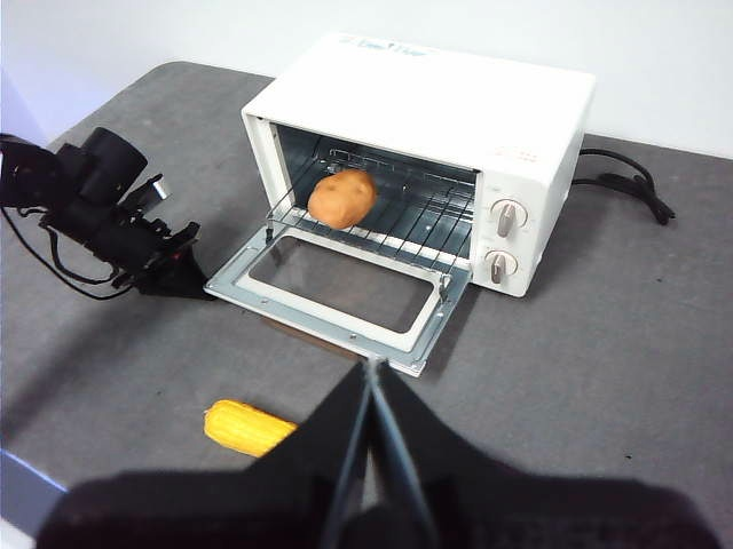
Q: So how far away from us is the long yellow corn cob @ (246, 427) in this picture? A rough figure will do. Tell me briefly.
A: That's 52 cm.
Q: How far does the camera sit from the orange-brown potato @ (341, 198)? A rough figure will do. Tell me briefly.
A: Depth: 59 cm.
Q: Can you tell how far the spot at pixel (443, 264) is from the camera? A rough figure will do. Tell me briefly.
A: Its depth is about 64 cm.
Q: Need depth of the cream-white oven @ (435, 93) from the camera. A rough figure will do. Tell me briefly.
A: Maybe 60 cm.
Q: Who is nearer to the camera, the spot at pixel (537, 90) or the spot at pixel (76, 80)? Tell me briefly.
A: It looks like the spot at pixel (537, 90) is nearer.
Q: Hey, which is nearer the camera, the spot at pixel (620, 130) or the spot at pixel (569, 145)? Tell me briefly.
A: That's the spot at pixel (569, 145).
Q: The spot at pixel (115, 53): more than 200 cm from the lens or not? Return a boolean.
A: false
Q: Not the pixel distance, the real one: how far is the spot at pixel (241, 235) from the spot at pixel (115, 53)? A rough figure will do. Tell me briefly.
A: 74 cm
